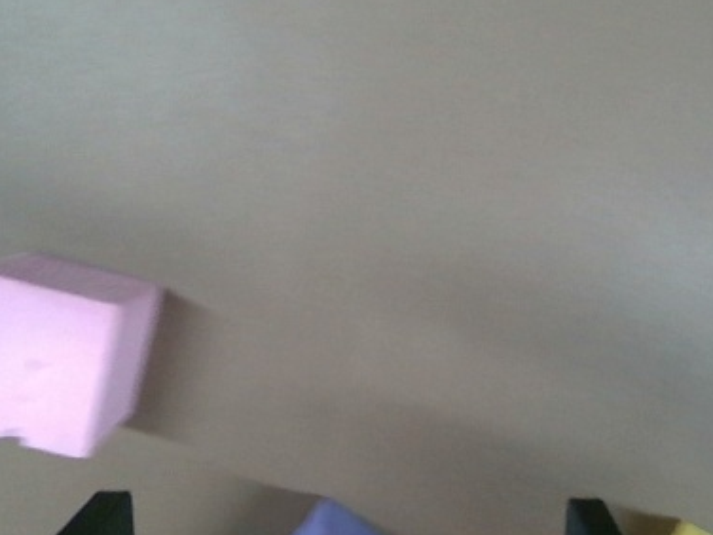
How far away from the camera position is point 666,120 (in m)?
0.32

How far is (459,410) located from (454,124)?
0.13 m

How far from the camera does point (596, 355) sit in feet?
1.11

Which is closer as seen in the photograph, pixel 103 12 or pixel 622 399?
pixel 103 12

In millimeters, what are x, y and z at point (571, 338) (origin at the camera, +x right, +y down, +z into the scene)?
(100, 33, 338)

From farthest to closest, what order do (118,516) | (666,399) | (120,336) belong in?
(666,399) > (120,336) > (118,516)

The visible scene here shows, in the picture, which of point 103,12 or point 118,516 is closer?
point 118,516

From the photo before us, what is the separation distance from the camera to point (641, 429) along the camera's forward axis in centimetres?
34.4

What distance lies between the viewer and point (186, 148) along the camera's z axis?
0.33 meters

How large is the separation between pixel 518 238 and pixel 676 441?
12.6 cm

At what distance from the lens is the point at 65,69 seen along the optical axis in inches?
12.69

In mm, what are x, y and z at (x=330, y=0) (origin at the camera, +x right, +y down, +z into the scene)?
(-11, -116, 318)

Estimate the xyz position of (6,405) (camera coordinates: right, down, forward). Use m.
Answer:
(-0.131, 0.052, 0.283)

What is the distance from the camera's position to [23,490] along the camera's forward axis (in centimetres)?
34.9

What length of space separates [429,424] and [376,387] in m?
0.03

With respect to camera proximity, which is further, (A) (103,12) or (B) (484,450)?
(B) (484,450)

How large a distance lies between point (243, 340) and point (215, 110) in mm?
103

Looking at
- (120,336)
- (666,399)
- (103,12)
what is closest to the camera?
(120,336)

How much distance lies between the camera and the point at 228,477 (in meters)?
0.35

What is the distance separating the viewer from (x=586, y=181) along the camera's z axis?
328mm

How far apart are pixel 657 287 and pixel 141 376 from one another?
240 mm

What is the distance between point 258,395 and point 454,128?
0.15 meters

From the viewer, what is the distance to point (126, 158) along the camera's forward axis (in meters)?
0.33
